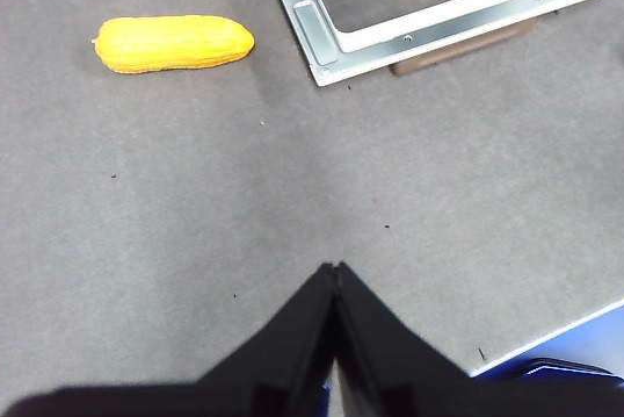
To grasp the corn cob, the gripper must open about 4.6 centimetres.
